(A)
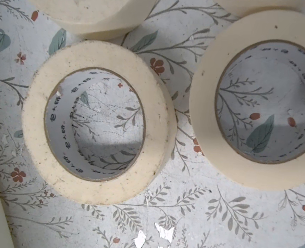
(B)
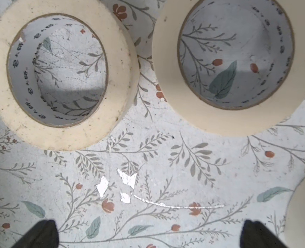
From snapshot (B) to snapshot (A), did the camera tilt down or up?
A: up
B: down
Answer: A
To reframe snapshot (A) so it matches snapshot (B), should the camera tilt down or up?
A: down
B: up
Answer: A
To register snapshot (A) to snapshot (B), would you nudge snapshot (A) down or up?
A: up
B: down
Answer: A
